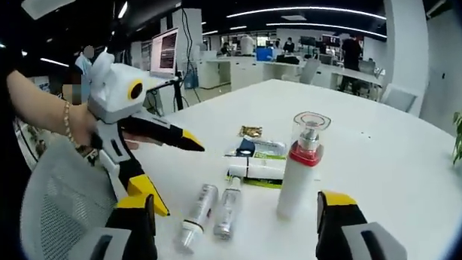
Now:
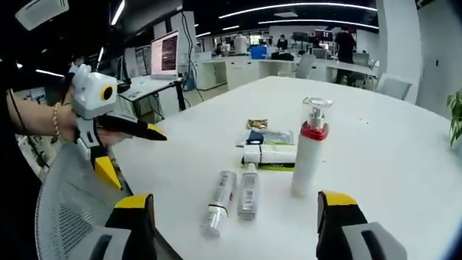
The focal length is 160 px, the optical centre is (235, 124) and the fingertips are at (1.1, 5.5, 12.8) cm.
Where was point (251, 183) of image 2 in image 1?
[231, 201]
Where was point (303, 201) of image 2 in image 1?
[288, 224]
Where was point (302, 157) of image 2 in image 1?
[290, 181]
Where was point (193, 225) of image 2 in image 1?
[167, 239]
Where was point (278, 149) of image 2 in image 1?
[268, 163]
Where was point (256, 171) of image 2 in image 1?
[239, 187]
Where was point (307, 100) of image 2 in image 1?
[299, 118]
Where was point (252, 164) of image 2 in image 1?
[237, 179]
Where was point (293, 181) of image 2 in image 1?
[279, 202]
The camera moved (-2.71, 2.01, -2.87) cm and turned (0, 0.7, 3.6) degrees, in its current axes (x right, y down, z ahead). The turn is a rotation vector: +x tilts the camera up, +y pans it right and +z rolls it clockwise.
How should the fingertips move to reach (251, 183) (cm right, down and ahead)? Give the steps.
Match in image 1: (231, 201)
Lens distortion: too large to triangulate
Depth ≈ 25.9 cm
Right of the camera ≈ 2.6 cm
Down from the camera ≈ 10.0 cm
Offset = (right, down, depth) − fingertips = (2.6, 10.0, 25.9) − (1.1, 5.5, 12.8) = (1.5, 4.5, 13.1) cm
If I closed now, would that point be between the fingertips? no
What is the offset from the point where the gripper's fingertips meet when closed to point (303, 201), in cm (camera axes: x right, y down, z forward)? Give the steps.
Match in image 1: (288, 224)
Lens distortion: too large to triangulate
Depth ≈ 23.6 cm
Right of the camera ≈ 11.8 cm
Down from the camera ≈ 13.3 cm
Offset = (right, down, depth) − fingertips = (11.8, 13.3, 23.6) − (1.1, 5.5, 12.8) = (10.7, 7.8, 10.8) cm
If I closed now, would that point be between the fingertips? no
